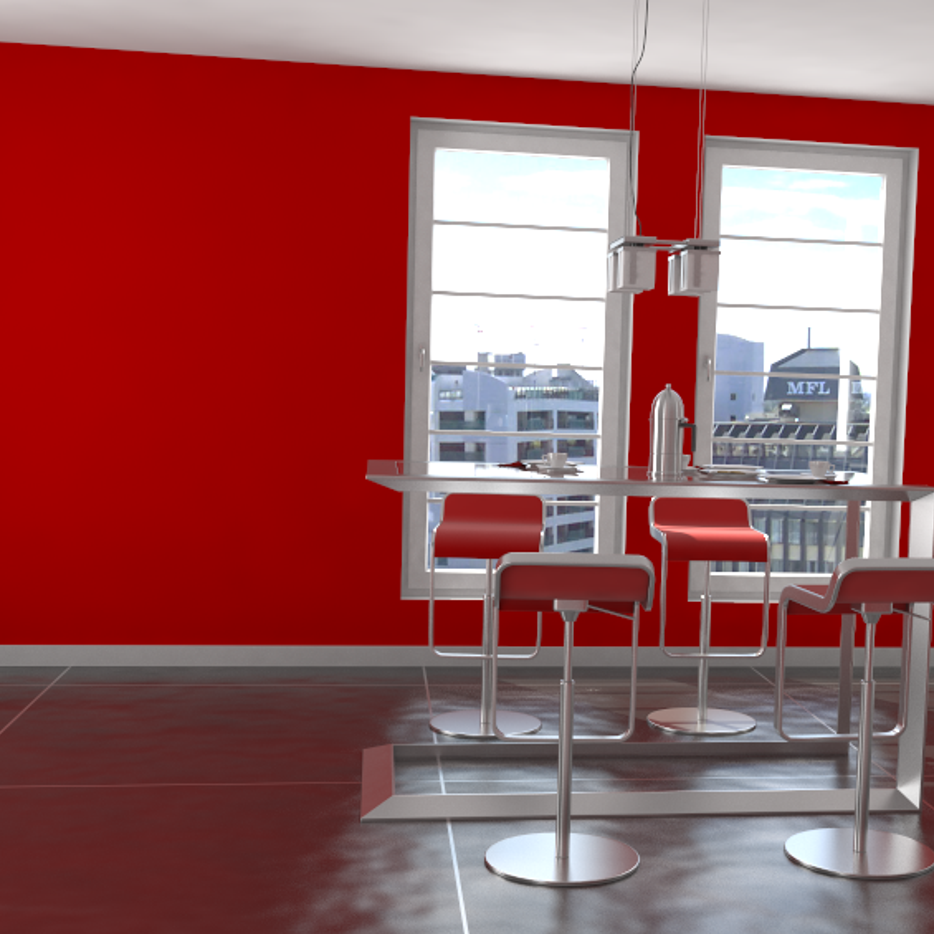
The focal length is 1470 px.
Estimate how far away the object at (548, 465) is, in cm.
487.3
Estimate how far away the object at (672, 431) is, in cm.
465.1
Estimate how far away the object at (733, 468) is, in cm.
498.1
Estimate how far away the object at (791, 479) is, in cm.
448.1
